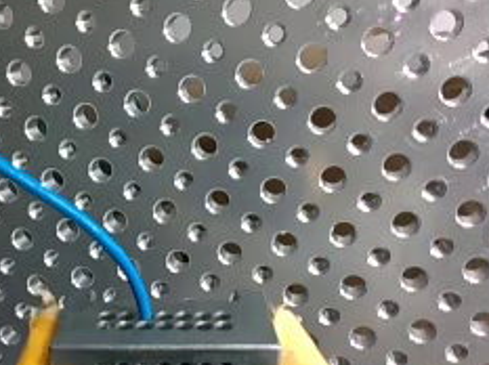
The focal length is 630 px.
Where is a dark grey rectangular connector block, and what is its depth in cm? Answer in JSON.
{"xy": [196, 353], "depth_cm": 10.9}
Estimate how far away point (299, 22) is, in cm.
20.1
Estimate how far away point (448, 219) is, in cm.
21.0
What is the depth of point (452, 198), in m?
0.208
